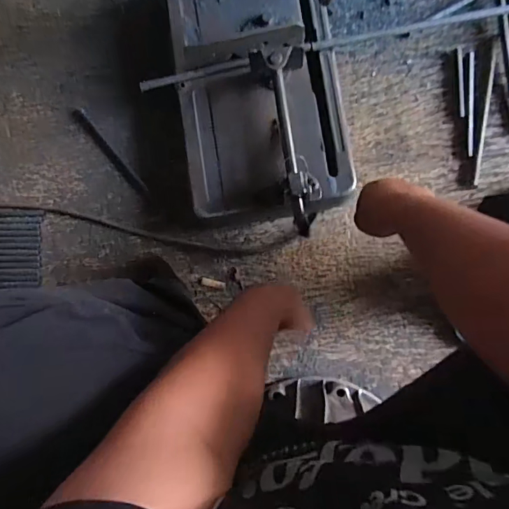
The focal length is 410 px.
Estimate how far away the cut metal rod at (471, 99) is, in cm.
64.8
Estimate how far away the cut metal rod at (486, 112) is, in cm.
64.3
